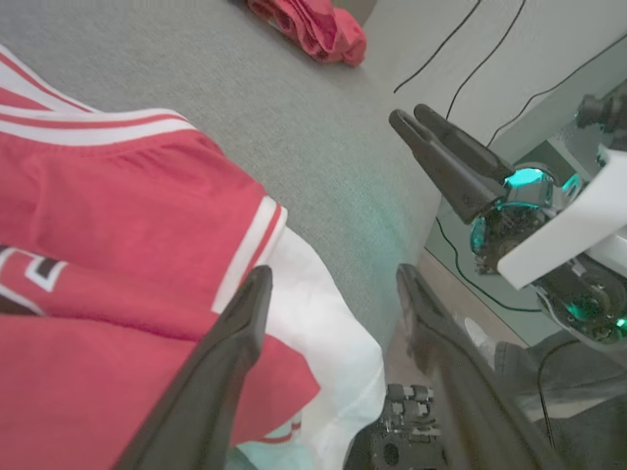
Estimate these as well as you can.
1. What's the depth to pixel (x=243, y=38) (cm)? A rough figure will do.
31 centimeters.
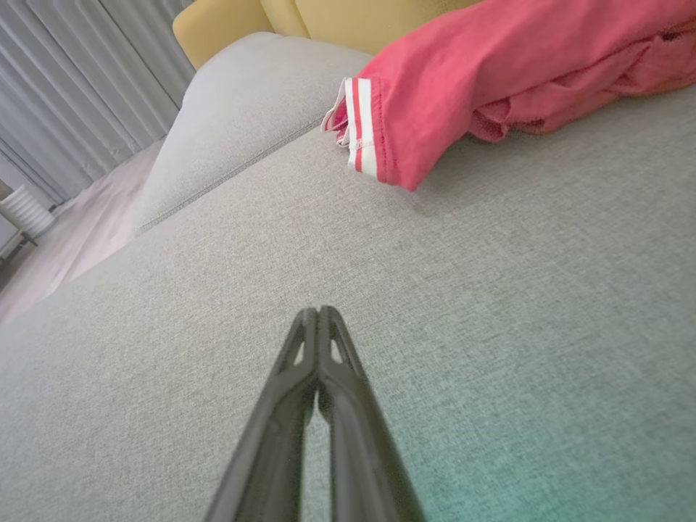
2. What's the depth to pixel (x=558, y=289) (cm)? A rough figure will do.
15 centimeters.
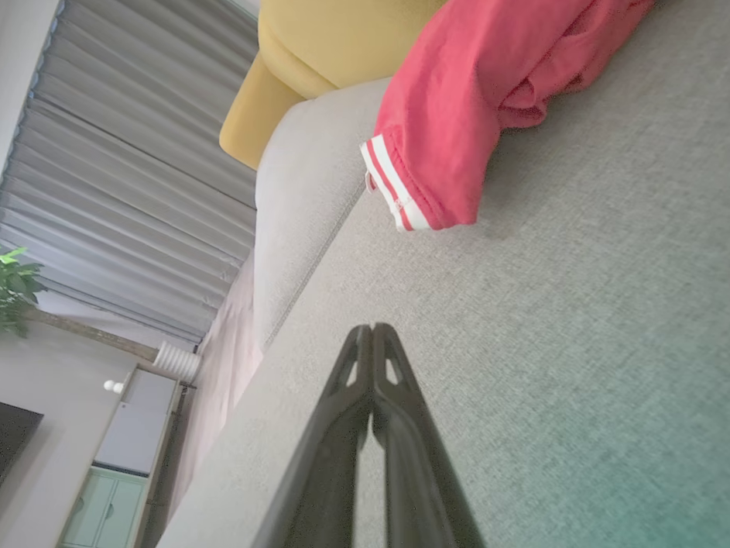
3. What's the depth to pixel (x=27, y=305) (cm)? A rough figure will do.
287 centimeters.
